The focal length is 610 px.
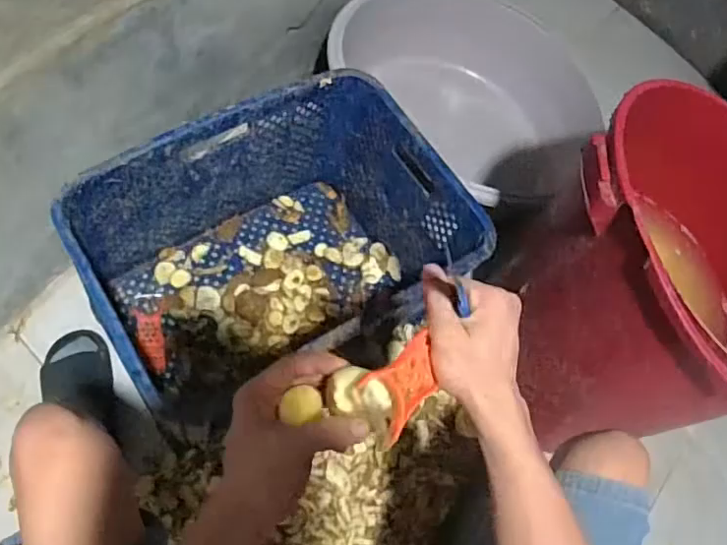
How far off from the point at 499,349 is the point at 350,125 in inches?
24.60

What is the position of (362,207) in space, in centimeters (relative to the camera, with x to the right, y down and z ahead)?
(-0.1, -11.7, 108.3)

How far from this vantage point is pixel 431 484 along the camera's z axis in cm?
90.3

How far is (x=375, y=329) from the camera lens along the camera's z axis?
2.760ft

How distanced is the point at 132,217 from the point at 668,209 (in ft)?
2.83

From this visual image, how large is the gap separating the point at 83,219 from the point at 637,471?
28.68 inches

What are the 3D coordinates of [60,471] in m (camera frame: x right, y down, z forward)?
(-0.218, 0.138, 0.378)

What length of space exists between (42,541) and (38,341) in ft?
1.92

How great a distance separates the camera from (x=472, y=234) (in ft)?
2.80

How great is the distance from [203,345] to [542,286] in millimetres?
532

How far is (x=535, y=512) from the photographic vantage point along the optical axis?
39.8cm

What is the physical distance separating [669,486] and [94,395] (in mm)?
1056

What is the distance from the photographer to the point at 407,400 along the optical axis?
1.425ft

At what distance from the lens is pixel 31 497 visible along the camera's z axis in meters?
0.37

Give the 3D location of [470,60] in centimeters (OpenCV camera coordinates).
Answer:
(25.2, -49.9, 133.9)

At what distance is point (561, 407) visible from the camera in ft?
2.77

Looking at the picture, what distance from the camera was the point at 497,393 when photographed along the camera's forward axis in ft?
1.42

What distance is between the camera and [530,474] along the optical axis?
413 millimetres
